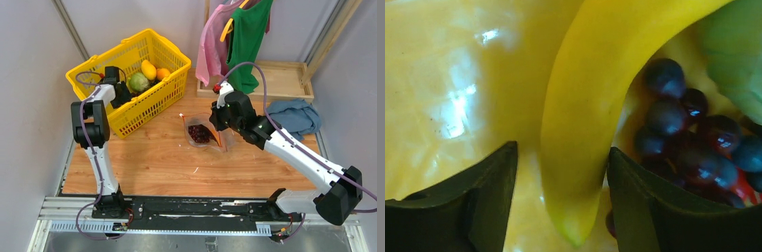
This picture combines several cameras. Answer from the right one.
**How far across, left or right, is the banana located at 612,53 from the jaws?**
Right 0.8 in.

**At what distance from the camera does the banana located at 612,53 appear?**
About 3.8 in.

